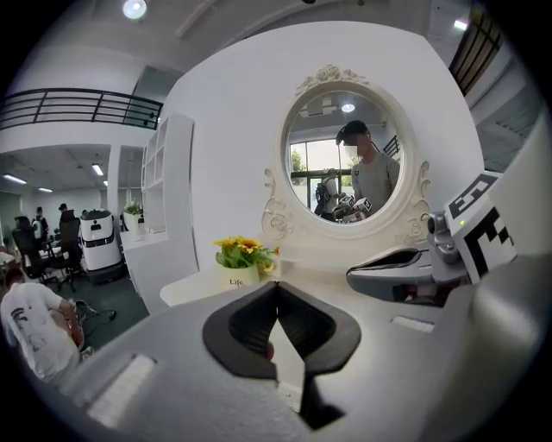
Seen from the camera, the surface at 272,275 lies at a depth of forty-five centimetres.
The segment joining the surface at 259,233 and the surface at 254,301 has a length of fifty-two centimetres.
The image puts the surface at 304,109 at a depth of forty-six centimetres.
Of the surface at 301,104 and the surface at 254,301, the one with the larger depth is the surface at 301,104.
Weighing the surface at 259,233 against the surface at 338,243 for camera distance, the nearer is the surface at 338,243.
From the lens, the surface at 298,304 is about eight centimetres away.
